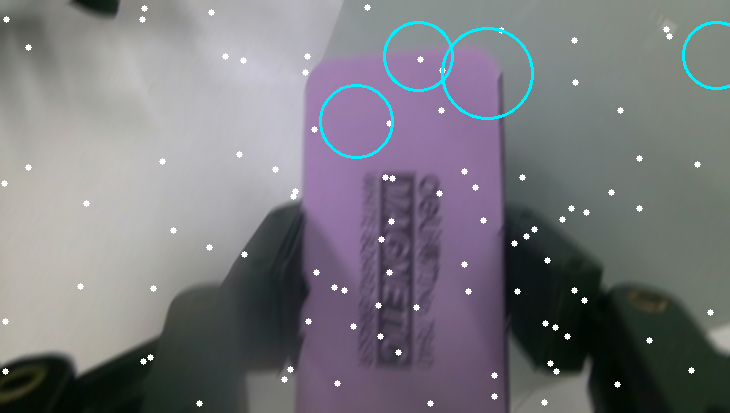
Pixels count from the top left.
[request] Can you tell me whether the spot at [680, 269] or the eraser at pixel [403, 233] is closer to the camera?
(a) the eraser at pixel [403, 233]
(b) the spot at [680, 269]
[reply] (a) the eraser at pixel [403, 233]
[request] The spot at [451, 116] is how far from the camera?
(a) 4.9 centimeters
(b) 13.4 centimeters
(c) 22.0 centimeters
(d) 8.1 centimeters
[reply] (d) 8.1 centimeters
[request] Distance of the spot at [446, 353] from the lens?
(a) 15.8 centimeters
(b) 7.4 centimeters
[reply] (b) 7.4 centimeters
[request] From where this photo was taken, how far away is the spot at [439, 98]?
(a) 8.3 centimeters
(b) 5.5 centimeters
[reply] (a) 8.3 centimeters
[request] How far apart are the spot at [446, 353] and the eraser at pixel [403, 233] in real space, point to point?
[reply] 2.5 centimeters.
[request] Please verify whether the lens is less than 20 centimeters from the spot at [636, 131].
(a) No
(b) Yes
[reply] (b) Yes
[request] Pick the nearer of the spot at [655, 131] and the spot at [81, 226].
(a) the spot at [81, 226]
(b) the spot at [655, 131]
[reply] (b) the spot at [655, 131]
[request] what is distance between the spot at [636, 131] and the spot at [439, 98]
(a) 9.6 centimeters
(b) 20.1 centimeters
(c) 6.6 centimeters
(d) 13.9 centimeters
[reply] (c) 6.6 centimeters
